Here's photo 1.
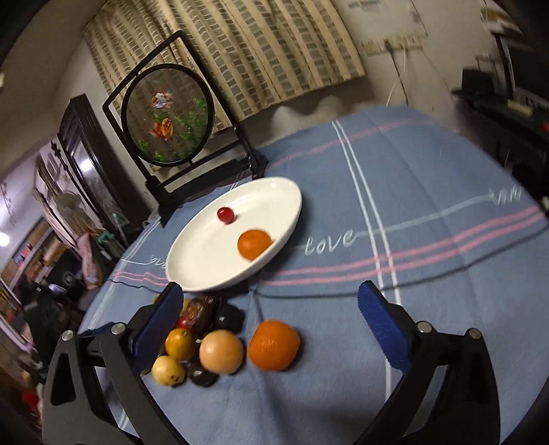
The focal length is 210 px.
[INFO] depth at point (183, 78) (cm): 39.3
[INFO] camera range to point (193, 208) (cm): 56.6
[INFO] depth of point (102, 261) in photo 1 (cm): 159.2
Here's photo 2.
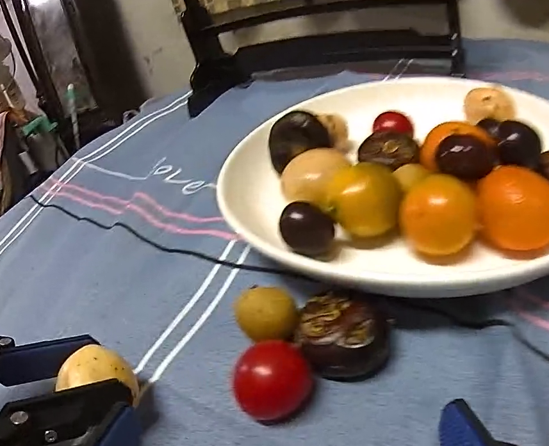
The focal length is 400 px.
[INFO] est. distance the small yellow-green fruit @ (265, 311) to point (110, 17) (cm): 167.1
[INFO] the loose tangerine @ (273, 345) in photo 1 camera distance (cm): 14.3
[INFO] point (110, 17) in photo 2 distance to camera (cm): 138.7
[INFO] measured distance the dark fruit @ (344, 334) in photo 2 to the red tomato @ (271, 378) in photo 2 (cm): 3.4
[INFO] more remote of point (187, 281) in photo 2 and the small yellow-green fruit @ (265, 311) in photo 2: point (187, 281) in photo 2
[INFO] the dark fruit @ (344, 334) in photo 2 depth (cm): 14.7
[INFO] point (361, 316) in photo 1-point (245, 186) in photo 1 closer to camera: point (361, 316) in photo 1
